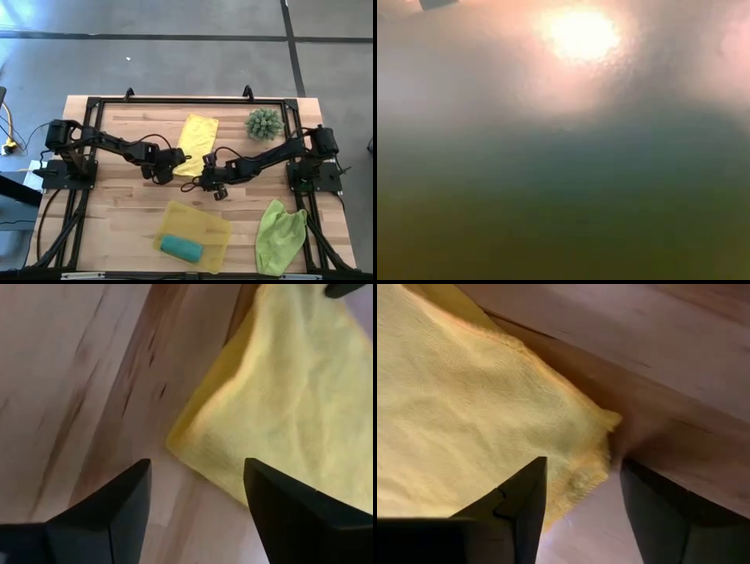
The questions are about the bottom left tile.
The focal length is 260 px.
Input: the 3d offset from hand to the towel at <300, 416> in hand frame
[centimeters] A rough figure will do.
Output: Right by 7 cm, up by 1 cm and forward by 5 cm.
